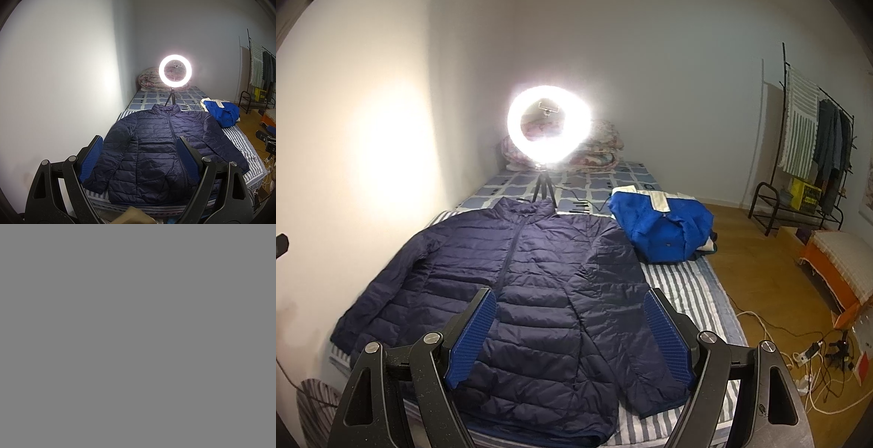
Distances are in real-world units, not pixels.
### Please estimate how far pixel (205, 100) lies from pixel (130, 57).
37.8 inches

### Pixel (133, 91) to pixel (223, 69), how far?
72.0 inches

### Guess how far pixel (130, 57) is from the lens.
46.6 inches

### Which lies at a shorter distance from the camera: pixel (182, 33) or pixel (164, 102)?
pixel (164, 102)

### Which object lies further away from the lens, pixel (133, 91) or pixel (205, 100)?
pixel (133, 91)

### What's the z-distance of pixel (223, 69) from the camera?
59.6 inches

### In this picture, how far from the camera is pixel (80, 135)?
15.6 inches

